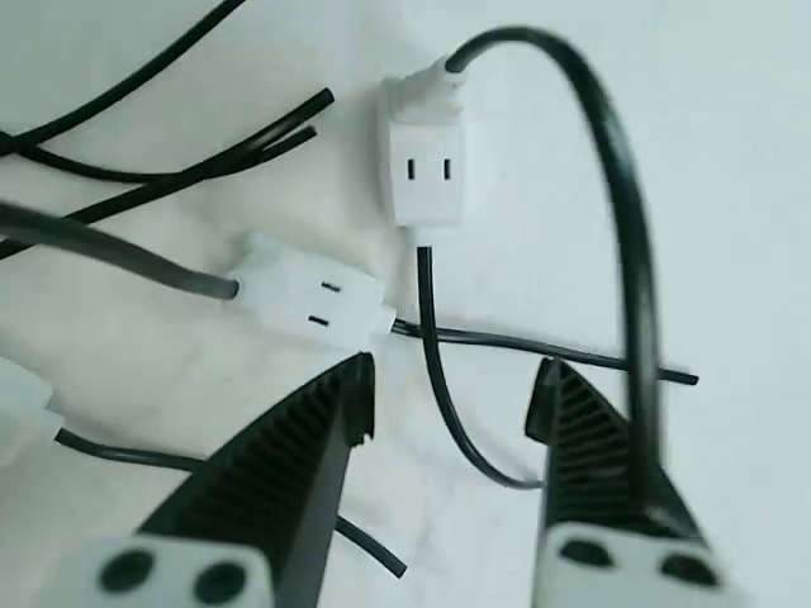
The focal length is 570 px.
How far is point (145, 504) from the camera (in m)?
0.21
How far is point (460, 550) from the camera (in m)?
0.24
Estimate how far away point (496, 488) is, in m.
0.23
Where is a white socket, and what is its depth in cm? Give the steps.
Position in the image: (425, 157)
Opposite edges: (421, 71), (421, 245)
Size in pixels = 245 − 71 = 174 px
True size ≈ 6.2 cm
Distance = focal length × true size / size in pixels = 570 × 6.2 / 174 = 20.3 cm
